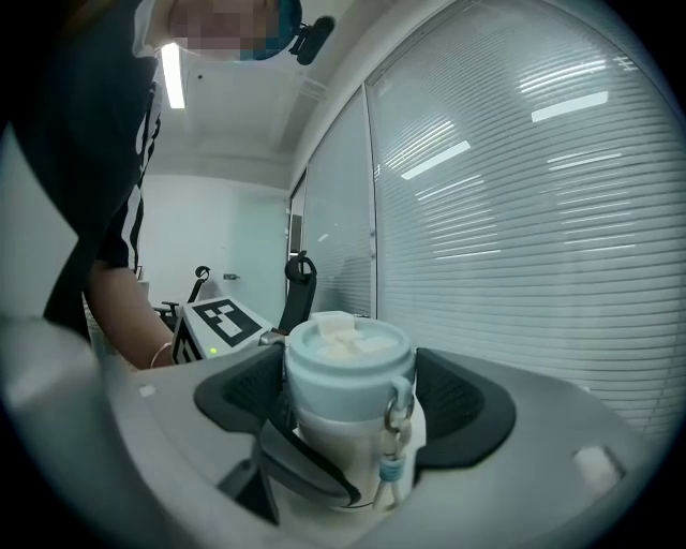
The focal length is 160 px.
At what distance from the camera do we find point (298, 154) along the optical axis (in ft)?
6.983

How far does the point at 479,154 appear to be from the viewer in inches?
12.65

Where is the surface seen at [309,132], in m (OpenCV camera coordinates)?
(-0.493, -1.885, 1.755)

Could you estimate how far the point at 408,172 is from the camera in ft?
1.781

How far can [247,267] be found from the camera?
2105 millimetres

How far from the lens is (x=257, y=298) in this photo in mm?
2159

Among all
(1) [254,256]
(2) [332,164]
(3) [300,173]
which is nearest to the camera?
(2) [332,164]

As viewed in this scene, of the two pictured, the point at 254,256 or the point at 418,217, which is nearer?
the point at 418,217

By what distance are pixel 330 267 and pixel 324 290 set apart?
0.176 m

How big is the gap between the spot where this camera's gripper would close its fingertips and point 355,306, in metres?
0.700

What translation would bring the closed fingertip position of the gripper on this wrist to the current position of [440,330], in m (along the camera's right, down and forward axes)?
(0.292, 0.122, 0.334)

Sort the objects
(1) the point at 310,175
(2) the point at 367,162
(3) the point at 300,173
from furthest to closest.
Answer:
(3) the point at 300,173 > (1) the point at 310,175 > (2) the point at 367,162

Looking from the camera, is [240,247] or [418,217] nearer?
[418,217]

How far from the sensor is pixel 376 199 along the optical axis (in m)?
0.683

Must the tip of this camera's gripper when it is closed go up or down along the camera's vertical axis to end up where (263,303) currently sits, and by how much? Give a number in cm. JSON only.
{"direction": "down", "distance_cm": 39.5}

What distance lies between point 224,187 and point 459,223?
2.877m

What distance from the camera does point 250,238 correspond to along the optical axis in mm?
2137

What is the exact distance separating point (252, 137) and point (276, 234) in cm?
183.1

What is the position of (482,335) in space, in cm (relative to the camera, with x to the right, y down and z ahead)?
(35.3, 16.0, 33.3)

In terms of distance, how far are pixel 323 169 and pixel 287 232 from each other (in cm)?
137.6

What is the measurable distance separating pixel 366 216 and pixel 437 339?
59.3 centimetres

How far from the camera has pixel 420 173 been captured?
50.1 cm

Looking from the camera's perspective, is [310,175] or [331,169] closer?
[331,169]

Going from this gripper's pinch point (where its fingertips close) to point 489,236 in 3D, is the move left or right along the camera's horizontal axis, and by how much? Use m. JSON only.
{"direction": "right", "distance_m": 0.371}

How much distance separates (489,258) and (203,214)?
2.904 metres

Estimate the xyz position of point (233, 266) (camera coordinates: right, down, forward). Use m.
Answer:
(-1.573, -0.093, 2.007)

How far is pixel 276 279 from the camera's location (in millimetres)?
2306
